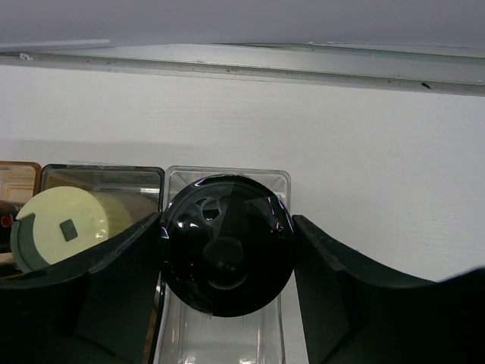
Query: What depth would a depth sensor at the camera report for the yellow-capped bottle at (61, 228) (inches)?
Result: 5.5 inches
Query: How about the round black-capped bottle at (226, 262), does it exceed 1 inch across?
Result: yes
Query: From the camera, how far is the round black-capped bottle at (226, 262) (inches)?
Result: 4.7 inches
